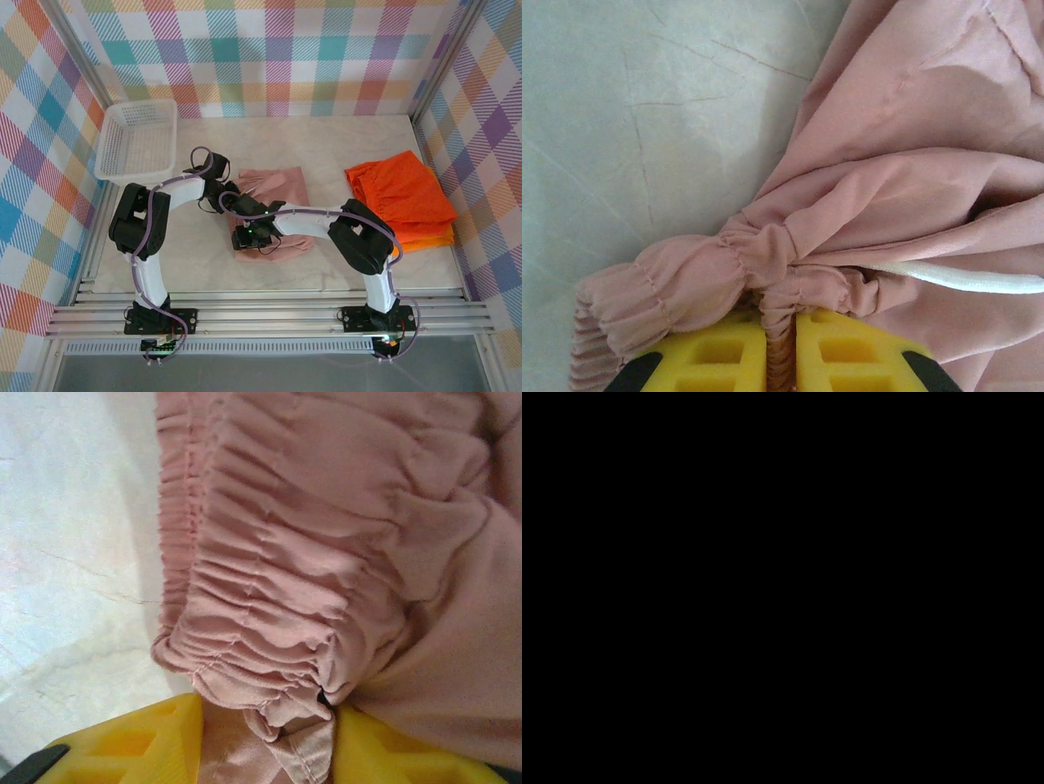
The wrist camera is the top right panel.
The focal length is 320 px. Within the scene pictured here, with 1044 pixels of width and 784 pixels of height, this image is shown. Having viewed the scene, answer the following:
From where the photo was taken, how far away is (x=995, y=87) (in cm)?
8.0

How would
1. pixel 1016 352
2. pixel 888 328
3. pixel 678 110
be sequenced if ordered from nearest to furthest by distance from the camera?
pixel 678 110, pixel 888 328, pixel 1016 352

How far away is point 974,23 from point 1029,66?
0.02 meters

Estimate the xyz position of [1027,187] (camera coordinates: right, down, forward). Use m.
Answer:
(0.071, -0.003, 0.090)

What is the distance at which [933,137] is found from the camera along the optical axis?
0.269ft

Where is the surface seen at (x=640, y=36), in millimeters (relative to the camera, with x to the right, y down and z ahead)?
(-24, -28, 56)

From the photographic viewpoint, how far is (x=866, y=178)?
0.238 ft

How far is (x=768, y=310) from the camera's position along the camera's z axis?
0.07 m

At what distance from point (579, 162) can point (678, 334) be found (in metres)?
0.04

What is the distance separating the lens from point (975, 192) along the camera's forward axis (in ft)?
0.27

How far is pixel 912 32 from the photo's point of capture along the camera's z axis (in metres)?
0.07

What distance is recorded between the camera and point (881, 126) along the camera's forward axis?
7.5 cm

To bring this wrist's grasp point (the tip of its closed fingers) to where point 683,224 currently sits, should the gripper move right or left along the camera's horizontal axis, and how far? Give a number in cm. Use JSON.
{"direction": "left", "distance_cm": 2.4}

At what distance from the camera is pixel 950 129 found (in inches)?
3.25

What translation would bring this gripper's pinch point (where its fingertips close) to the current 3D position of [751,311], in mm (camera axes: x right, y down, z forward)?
(-8, -7, -13)

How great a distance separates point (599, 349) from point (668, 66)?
0.211 ft

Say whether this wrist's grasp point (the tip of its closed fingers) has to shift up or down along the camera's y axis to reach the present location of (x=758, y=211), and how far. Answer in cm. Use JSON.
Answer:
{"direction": "up", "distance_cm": 3.2}

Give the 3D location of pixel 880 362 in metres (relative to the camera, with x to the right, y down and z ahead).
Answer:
(0.019, 0.031, 0.060)

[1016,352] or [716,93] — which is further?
[1016,352]

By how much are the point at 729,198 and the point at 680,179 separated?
1.3 cm

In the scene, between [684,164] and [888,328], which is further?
[888,328]

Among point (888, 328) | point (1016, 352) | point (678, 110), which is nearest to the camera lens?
point (678, 110)

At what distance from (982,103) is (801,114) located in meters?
0.05

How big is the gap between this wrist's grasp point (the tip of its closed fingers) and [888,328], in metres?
0.03

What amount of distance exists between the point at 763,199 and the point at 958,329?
0.08 metres

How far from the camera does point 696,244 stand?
6.9 cm
